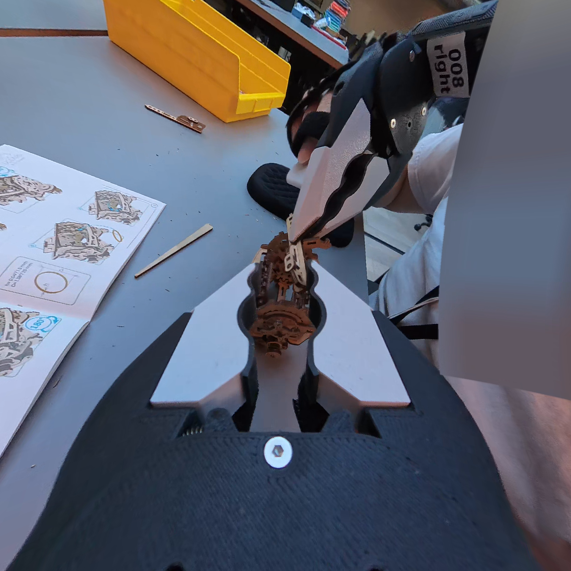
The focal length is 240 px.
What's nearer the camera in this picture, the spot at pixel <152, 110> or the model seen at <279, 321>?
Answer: the model seen at <279, 321>
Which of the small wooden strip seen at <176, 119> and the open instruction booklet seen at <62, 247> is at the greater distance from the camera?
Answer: the small wooden strip
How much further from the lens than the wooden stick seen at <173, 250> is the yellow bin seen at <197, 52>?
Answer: 16.0 cm
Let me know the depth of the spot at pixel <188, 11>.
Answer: 52.3 cm
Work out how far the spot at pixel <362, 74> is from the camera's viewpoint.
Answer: 15.2 cm
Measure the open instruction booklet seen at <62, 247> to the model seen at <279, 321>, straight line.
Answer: 17.9 cm
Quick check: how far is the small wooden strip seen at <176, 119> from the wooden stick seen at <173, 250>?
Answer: 27.8 cm
